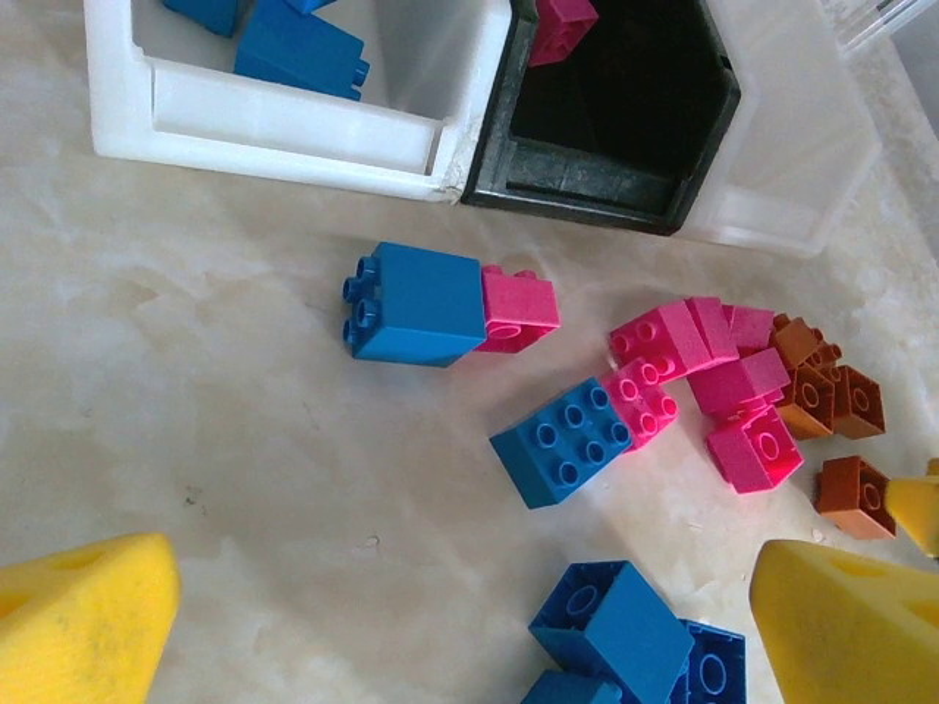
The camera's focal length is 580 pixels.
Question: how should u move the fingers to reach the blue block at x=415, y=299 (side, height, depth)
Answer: Left by 16 mm, up by 5 mm and forward by 112 mm

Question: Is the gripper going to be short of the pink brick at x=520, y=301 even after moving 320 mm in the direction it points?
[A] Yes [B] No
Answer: [B] No

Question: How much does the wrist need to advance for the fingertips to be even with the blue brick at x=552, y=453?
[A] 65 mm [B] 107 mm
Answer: [B] 107 mm

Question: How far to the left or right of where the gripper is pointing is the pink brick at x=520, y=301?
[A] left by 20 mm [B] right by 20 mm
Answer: [B] right by 20 mm

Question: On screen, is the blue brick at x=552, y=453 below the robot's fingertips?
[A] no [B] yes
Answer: [A] no

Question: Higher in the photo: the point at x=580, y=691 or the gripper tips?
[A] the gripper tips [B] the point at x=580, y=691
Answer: [A] the gripper tips

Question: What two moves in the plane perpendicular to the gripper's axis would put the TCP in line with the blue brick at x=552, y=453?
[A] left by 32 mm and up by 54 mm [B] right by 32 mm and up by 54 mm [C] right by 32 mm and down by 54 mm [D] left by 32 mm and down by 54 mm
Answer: [C] right by 32 mm and down by 54 mm

